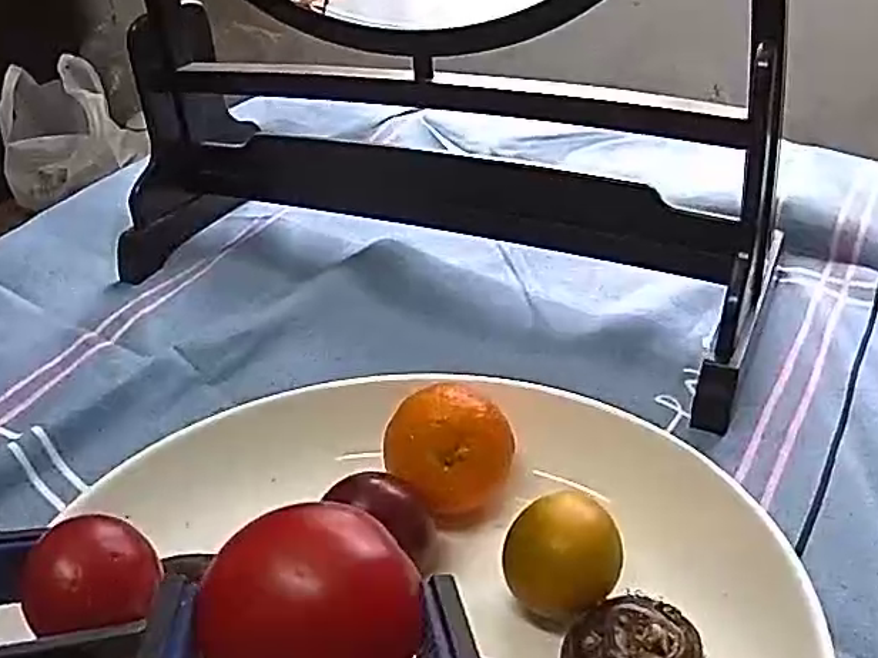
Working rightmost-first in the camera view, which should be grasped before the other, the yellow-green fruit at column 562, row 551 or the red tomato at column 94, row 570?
The yellow-green fruit.
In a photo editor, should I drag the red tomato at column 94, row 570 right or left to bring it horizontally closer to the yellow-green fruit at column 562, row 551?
Right.
